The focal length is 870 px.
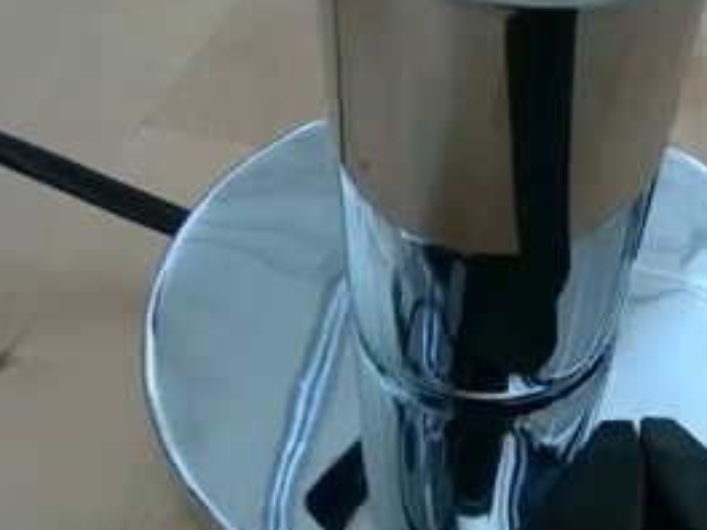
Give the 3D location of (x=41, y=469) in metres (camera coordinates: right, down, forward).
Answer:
(-0.062, 0.042, 0.192)

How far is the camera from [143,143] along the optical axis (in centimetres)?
25.4

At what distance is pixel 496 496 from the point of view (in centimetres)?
10.9

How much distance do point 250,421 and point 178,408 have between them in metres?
0.011

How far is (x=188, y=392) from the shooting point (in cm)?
13.2

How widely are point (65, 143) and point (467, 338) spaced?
0.188 m

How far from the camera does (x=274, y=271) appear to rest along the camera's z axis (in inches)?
5.68

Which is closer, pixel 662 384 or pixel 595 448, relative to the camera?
pixel 595 448

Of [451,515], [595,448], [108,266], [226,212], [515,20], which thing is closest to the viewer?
[515,20]

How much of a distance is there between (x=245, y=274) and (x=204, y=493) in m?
0.037

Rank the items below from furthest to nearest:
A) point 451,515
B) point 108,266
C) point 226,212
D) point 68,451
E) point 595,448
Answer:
point 108,266, point 68,451, point 226,212, point 451,515, point 595,448

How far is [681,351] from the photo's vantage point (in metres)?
0.124

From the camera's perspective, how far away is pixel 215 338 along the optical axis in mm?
138

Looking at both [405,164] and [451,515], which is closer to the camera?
[405,164]

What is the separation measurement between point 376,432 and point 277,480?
0.62 inches

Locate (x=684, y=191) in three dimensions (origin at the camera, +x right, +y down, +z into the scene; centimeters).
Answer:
(5.8, -1.3, 14.5)

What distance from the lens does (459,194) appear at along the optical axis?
8.0 cm

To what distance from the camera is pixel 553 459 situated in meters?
0.110

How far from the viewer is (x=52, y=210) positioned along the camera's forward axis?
0.240m

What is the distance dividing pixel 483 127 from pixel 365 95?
1.1 cm

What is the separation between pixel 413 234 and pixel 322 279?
5.6 centimetres

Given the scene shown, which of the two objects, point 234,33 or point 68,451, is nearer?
point 68,451

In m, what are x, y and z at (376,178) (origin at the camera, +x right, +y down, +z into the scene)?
(0.002, -0.008, 0.086)
